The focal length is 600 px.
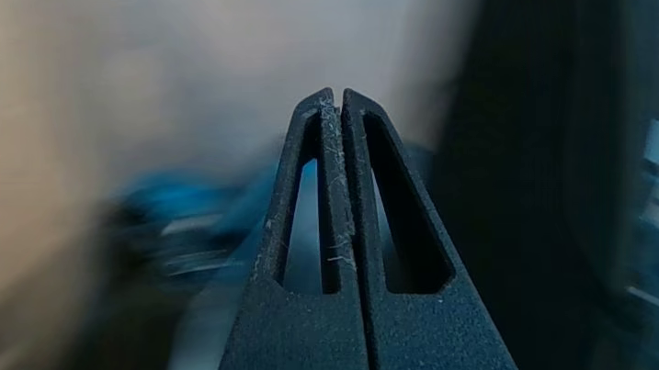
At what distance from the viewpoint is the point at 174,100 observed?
2.166 ft

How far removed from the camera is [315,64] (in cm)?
85.7

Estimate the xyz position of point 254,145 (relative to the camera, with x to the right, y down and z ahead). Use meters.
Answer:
(-0.099, -0.051, 0.772)

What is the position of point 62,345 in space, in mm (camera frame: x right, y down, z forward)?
(-261, 157, 579)

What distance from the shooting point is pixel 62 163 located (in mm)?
559

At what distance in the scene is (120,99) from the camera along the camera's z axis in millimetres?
604

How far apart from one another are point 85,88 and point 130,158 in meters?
0.089

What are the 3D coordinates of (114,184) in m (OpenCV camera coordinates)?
(-0.223, -0.001, 0.608)

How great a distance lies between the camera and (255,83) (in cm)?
76.4

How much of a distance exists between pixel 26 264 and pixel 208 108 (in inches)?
10.52

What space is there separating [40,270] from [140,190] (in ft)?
0.424

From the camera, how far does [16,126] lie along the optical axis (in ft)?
1.698

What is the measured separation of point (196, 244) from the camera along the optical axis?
18.53 inches

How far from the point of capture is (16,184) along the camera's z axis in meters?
0.524

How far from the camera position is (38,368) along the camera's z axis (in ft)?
1.836
